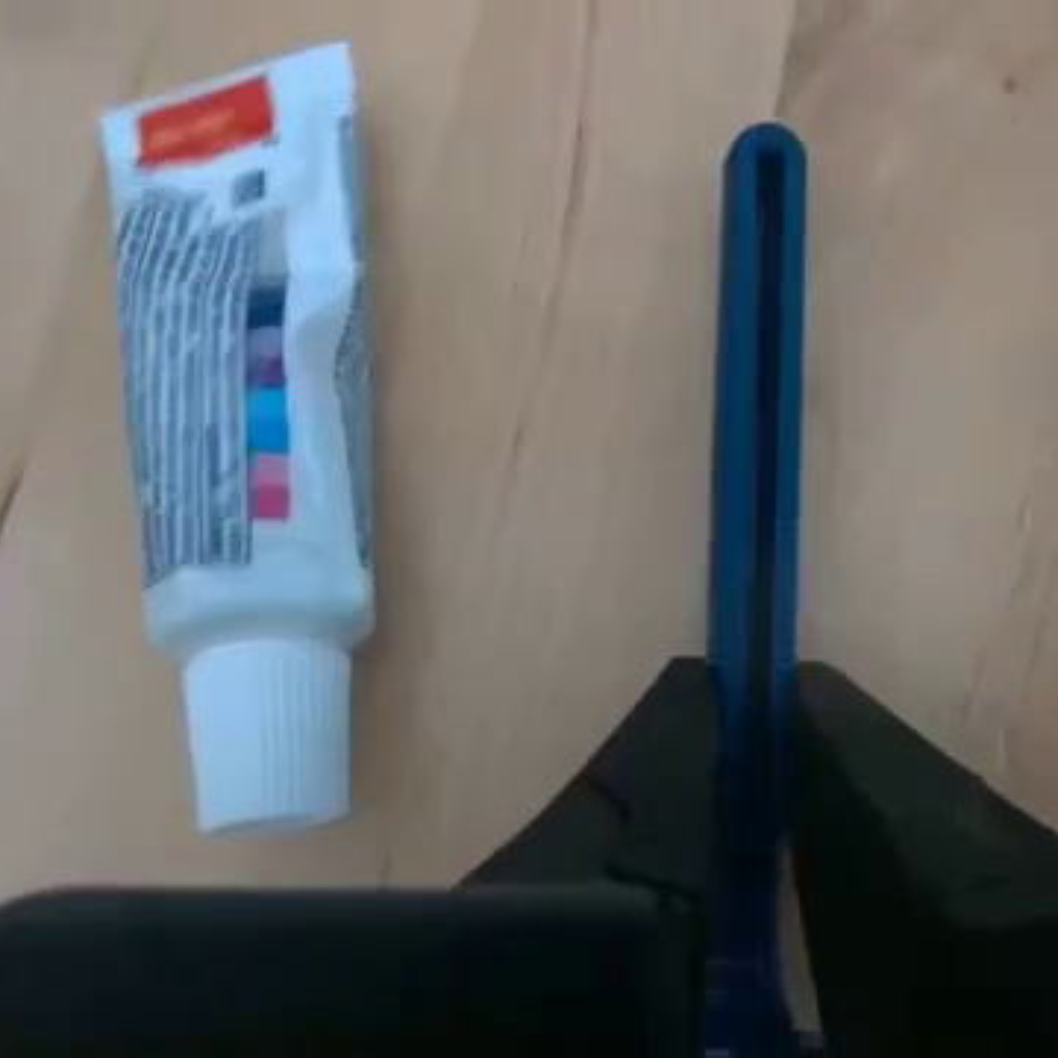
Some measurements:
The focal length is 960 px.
* **gripper opening for the small tube:** 0.024 m.
